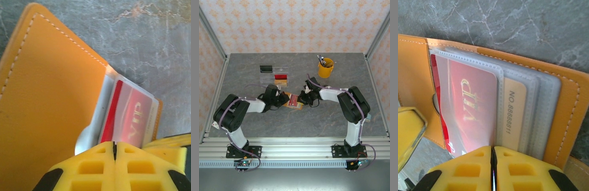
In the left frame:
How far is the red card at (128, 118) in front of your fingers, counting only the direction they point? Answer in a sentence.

The red card at (128, 118) lies ahead of the gripper tips, along the gripper axis, by 3 cm.

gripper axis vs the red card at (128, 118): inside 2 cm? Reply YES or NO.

YES

